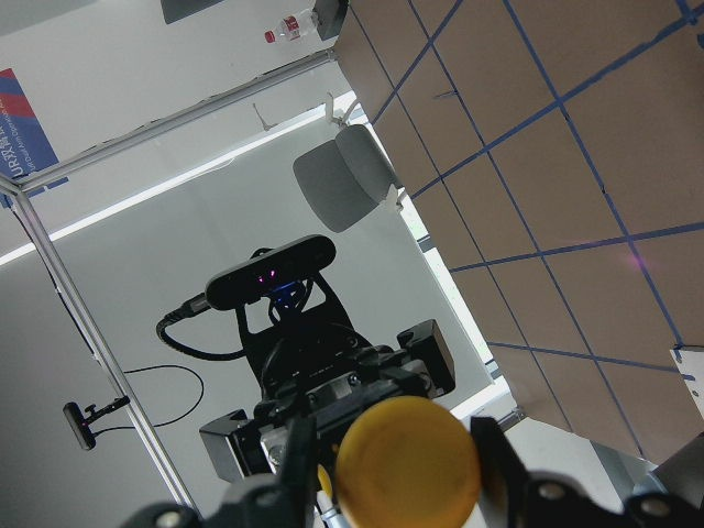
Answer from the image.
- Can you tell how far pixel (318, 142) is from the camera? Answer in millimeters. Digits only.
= 2717
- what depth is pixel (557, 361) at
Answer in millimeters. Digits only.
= 1190
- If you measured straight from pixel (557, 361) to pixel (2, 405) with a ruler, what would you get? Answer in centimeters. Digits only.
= 242.1
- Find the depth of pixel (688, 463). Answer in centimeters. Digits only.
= 65.1
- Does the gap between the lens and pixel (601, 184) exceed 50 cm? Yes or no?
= Yes
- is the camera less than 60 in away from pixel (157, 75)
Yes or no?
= No
